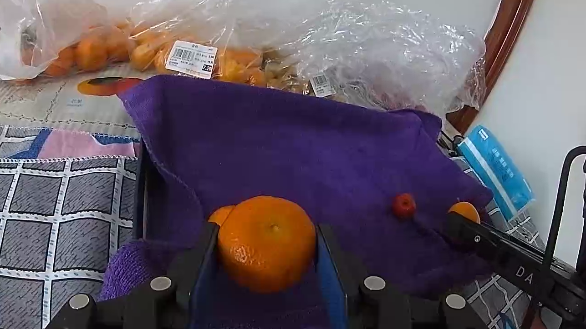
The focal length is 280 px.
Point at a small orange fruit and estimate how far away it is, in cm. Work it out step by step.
Position in the image: (267, 238)
Edges: (223, 223), (310, 263)
Apparent size = √((310 − 223)² + (263 − 223)²) = 96 px
True size ≈ 3.6 cm
Distance = focal length × true size / apparent size = 280 × 3.6 / 96 = 10.5 cm
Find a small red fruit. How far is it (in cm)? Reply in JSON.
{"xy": [404, 203], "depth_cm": 22.5}
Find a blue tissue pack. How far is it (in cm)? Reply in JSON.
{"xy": [485, 154], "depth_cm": 33.9}
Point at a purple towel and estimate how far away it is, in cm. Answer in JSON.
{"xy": [221, 144], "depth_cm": 23.2}
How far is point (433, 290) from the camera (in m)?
0.157
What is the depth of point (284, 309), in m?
0.142
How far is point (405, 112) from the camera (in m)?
0.355
